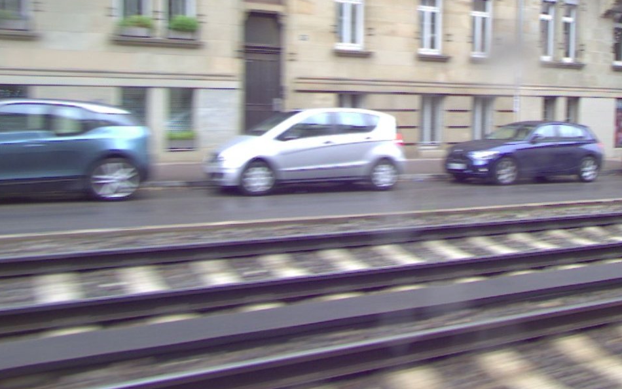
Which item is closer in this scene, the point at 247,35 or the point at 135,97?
the point at 135,97

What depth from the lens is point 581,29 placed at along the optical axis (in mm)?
20516

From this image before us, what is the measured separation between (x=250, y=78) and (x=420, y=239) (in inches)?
402

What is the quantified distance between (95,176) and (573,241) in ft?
23.9

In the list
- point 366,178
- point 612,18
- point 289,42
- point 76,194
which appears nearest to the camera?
point 76,194

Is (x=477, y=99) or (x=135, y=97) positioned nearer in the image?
(x=135, y=97)

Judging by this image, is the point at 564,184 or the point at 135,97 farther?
the point at 135,97

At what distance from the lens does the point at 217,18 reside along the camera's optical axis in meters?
15.7

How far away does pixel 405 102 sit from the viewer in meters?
18.1

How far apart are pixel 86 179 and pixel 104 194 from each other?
45 centimetres

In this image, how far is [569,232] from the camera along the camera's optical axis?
26.8 ft

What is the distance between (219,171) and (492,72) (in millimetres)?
10784

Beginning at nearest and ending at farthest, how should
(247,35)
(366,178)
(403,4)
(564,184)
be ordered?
(366,178) < (564,184) < (403,4) < (247,35)

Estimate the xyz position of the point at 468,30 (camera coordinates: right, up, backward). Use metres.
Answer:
(4.91, 4.89, -19.36)

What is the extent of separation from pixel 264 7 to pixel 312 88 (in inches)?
91.3

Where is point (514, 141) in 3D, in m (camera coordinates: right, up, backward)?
(4.56, 1.12, -14.01)

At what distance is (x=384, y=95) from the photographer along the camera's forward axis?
17.8m

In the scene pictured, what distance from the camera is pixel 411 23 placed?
58.5 ft

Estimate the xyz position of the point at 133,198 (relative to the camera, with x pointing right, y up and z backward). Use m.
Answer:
(-2.81, -0.05, -10.81)

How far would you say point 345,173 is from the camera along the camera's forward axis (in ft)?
40.6

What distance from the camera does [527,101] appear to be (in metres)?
19.8

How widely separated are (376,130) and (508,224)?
4.84 metres

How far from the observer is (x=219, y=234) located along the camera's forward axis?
7.19 meters
